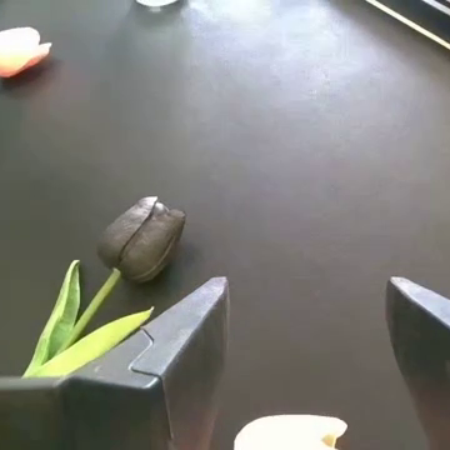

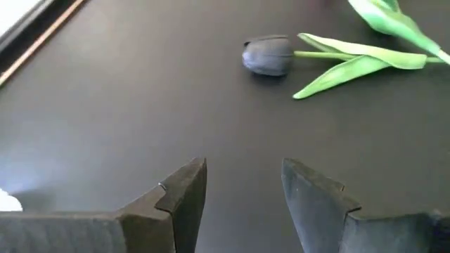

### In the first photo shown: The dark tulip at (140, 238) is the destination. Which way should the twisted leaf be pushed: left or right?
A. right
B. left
A. right

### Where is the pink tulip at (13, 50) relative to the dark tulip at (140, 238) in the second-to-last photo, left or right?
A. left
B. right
A. left

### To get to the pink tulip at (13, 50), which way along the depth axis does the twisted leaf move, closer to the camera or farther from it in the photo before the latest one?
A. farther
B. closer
A. farther

